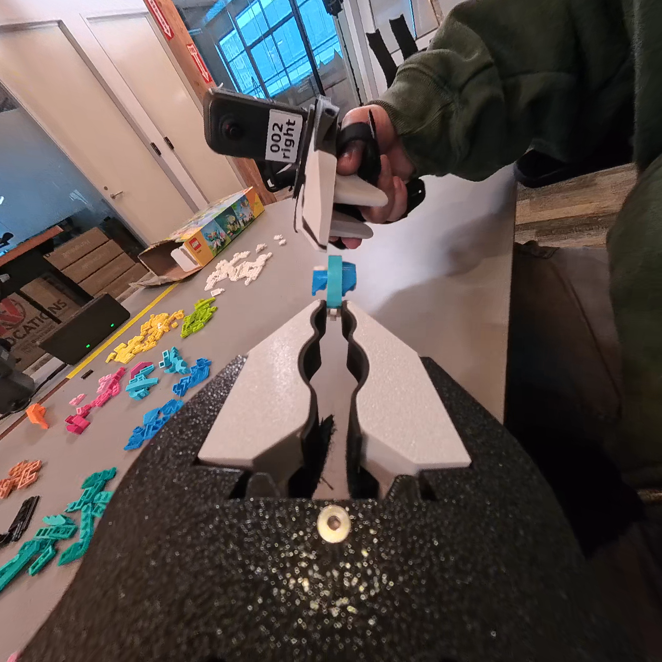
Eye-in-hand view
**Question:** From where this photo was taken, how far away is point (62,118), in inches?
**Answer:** 117.8 in

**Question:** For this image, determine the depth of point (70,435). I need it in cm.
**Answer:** 31.8 cm

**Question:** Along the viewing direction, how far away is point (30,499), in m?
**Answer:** 0.259 m

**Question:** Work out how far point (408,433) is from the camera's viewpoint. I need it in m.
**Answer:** 0.070 m

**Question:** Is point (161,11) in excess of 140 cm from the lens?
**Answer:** yes

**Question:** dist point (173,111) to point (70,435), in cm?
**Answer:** 524.3 cm

